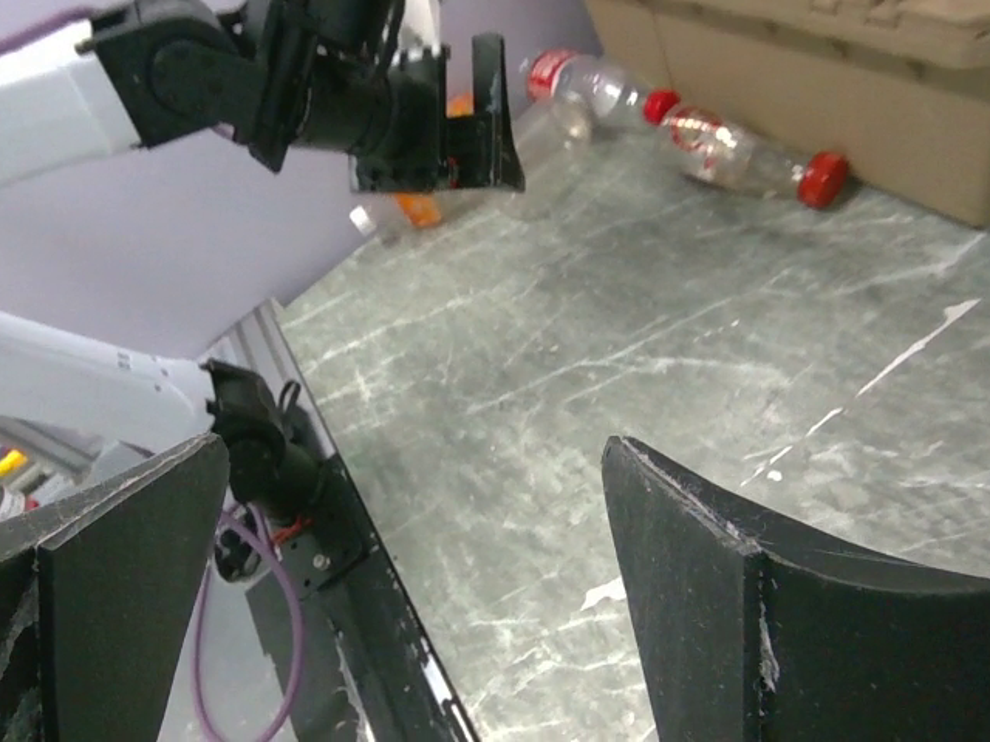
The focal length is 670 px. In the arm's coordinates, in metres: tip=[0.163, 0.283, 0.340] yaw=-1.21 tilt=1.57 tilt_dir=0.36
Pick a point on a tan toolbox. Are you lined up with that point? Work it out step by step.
Tan toolbox: pixel (931, 85)
Going straight down, the gripper lands at: (702, 739)
Offset right in the image ≈ 0.232 m
Offset up in the image ≈ 0.303 m
Image right, in the arm's axes = (cos(yaw), sin(yaw)) = (cos(-1.21), sin(-1.21)) = (0.353, -0.936)
Image up, in the arm's axes = (-sin(yaw), cos(yaw)) = (0.936, 0.353)
Move = offset right * image right + offset up * image up = 0.232 * (0.353, -0.936) + 0.303 * (0.936, 0.353) = (0.366, -0.110) m
New position = tip + move = (0.163, 0.283) + (0.366, -0.110) = (0.529, 0.173) m
Length of the move = sqrt(0.366^2 + (-0.110)^2) = 0.382 m
Lined up (within 0.02 m)? 0.382 >= 0.02, so no
